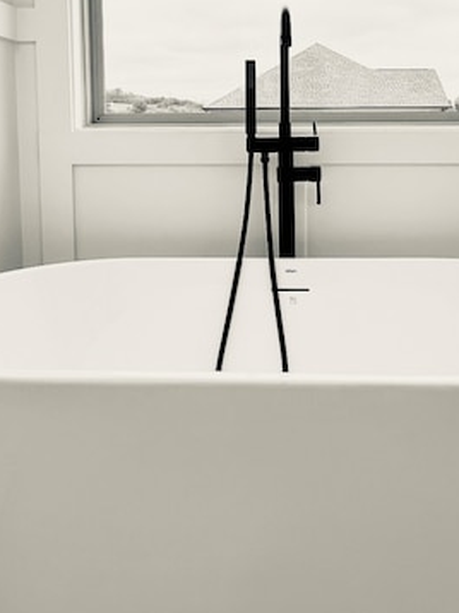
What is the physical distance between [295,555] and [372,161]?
992 mm

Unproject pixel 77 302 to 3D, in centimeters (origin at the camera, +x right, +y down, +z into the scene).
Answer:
(-33, -2, 156)

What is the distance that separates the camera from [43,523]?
979 mm

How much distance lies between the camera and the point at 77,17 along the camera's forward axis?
5.57 feet

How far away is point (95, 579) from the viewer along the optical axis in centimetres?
101

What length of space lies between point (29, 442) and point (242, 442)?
0.87 feet

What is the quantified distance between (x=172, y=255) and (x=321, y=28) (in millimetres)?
730

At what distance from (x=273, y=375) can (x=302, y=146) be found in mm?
819

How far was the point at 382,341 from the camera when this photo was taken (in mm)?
1582

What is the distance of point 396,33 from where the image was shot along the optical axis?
1738mm

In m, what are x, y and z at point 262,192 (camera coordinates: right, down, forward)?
(0.08, -0.29, 1.68)

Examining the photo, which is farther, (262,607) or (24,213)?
(24,213)

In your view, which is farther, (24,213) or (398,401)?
(24,213)

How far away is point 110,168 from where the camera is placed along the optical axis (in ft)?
5.65

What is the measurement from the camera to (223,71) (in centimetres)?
182

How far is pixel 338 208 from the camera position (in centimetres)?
170

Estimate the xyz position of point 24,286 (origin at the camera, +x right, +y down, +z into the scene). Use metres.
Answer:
(-0.42, -0.05, 1.48)

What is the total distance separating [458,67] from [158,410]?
1347 millimetres

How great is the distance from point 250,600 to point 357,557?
0.15 m

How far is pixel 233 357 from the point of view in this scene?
5.24 ft
